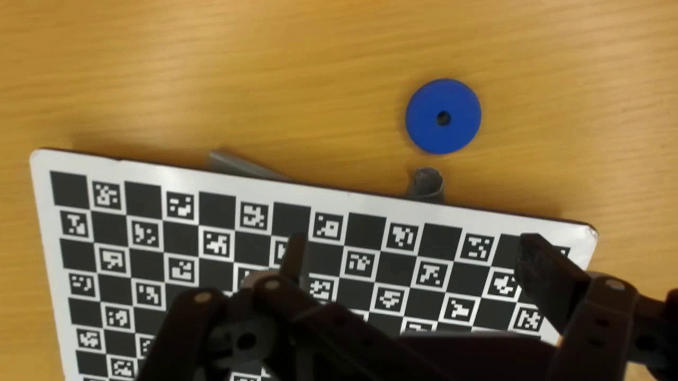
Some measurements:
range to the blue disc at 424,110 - 7.8 in
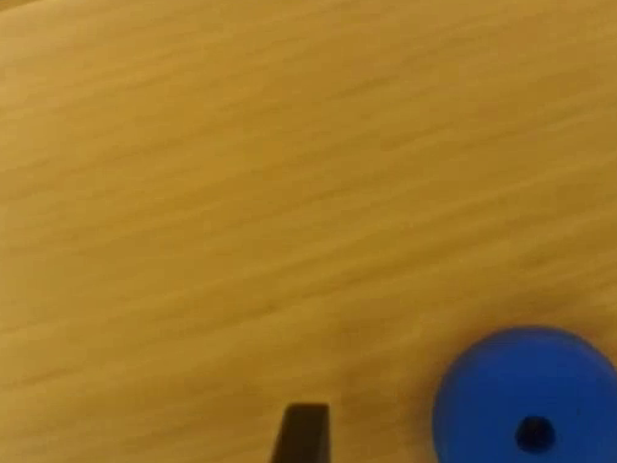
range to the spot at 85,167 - 6.8 in
